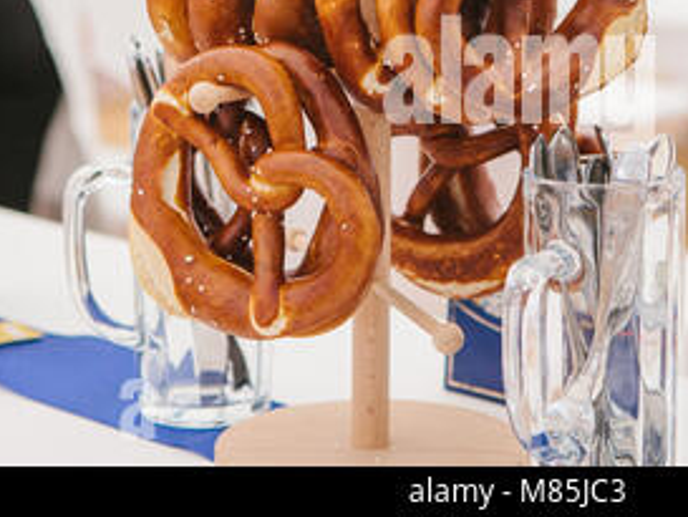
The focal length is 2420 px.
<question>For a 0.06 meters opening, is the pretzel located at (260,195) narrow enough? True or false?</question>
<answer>False.</answer>
